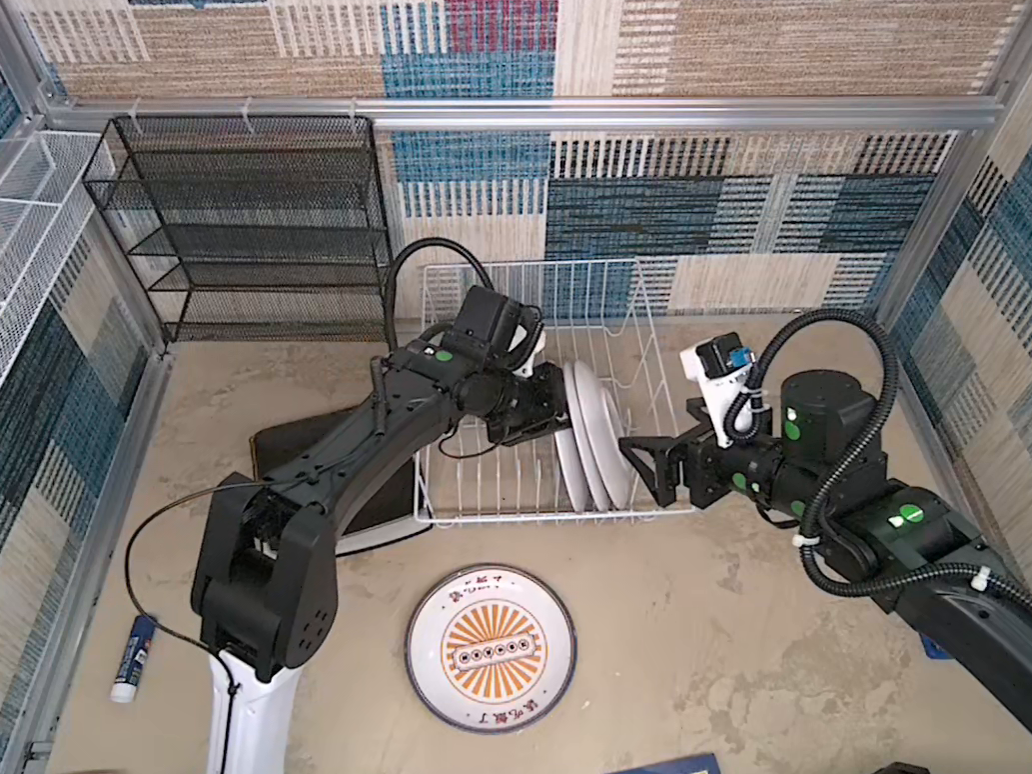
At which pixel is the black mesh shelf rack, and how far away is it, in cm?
(211, 214), 109.7 cm
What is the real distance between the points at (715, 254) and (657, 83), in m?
0.313
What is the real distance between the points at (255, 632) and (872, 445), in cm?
46.7
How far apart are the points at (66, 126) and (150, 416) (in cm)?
42.4
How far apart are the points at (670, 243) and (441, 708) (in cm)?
74.1
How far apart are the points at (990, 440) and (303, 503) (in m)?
0.930
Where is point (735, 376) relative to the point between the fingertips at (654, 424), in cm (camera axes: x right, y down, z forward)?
4.2, -4.4, -12.0
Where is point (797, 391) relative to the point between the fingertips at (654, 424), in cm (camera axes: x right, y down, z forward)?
7.0, -3.1, -18.1
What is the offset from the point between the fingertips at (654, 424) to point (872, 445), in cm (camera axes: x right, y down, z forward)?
11.7, 0.8, -20.0
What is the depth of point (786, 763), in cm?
81.5
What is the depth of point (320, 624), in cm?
57.1
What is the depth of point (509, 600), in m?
0.915
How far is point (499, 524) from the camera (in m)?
0.973
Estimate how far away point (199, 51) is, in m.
0.906
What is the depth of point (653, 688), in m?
0.868
